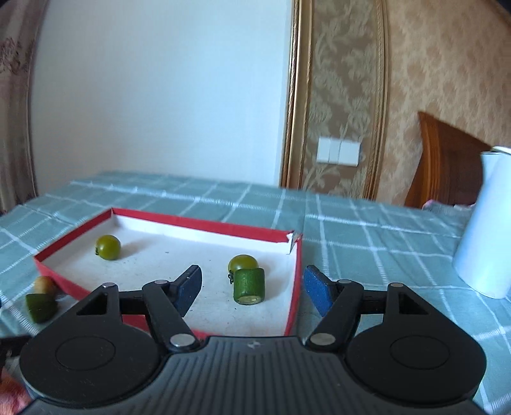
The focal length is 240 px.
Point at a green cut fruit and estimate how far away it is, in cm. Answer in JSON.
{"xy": [249, 281], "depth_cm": 22.6}
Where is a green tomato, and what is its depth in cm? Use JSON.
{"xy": [107, 245], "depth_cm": 26.7}
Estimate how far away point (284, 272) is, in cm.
29.1
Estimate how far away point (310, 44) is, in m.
0.67
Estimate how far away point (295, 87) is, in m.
0.72
